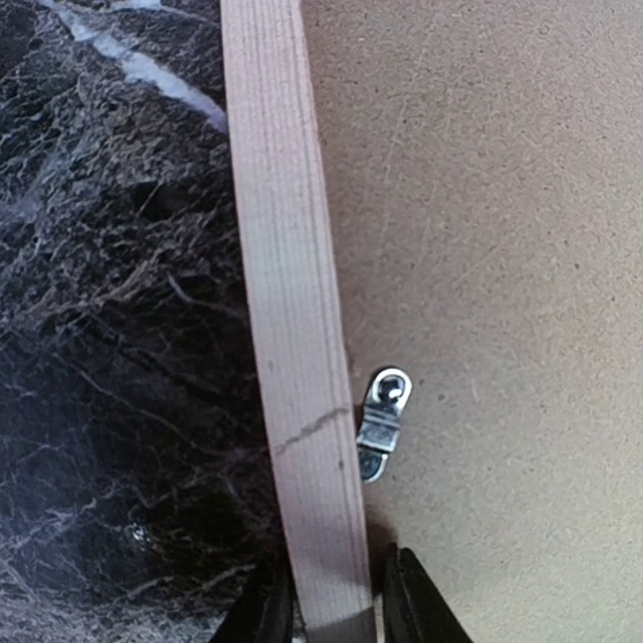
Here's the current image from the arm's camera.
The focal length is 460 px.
Query: how much further does the gripper need to advance to be level with the metal turn clip at column 388, row 391
Result: 0.020 metres
Query: Do we move right or left to line up with the metal turn clip at column 388, row 391?
Result: Right
